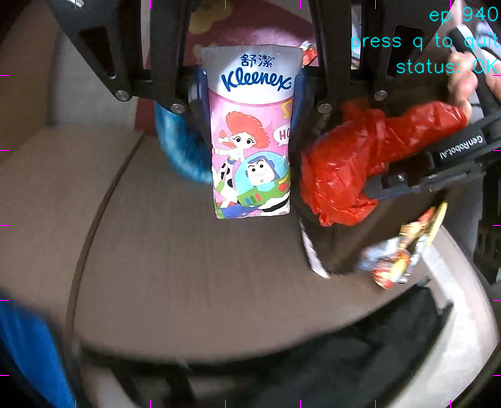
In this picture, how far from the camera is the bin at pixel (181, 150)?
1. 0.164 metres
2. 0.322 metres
2
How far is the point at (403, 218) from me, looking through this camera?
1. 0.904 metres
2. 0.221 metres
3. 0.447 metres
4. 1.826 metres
2
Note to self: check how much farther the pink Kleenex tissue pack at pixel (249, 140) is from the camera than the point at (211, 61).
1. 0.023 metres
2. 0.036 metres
1
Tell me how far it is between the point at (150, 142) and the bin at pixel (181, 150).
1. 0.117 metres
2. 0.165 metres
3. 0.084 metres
2
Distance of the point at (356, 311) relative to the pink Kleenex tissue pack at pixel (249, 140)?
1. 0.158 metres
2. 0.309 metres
2
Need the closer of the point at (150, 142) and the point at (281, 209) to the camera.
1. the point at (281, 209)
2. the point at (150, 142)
1
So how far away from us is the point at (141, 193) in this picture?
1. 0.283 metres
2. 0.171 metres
1
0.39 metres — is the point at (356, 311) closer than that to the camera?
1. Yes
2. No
1
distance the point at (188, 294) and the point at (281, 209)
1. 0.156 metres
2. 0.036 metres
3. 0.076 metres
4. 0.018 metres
1
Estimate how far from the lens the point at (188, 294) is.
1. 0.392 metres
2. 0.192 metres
2
